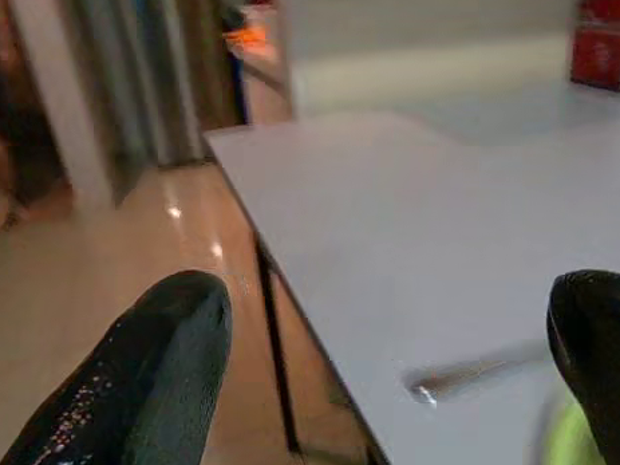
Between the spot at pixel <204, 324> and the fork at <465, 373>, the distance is 25.4 cm.
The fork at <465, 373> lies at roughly 30.9 cm from the camera.
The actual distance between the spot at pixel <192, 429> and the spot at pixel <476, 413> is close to 23.3 cm.
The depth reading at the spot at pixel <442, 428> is 27.5 cm.
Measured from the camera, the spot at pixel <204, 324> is 8.9 cm away.
